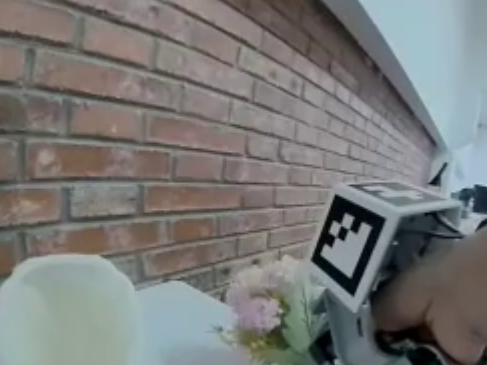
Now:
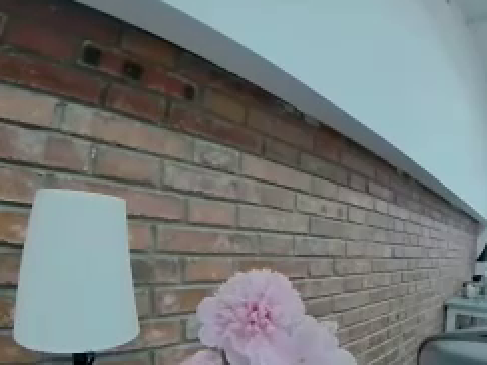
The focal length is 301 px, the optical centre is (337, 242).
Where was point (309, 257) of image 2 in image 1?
[249, 131]
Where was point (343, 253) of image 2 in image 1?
[292, 137]
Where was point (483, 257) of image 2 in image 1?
[436, 182]
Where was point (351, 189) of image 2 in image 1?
[311, 62]
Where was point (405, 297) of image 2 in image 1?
hidden
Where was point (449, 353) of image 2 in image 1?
moved
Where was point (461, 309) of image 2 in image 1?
hidden
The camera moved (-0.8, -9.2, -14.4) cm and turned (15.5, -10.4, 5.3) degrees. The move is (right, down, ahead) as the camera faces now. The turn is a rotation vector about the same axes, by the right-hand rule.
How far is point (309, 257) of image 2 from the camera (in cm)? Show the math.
Same point in image 1: (249, 131)
Lens distortion: too large to triangulate
Estimated depth ~ 82.9 cm
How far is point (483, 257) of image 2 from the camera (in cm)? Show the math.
Same point in image 1: (436, 182)
Lens distortion: too large to triangulate
Estimated depth ~ 270.4 cm
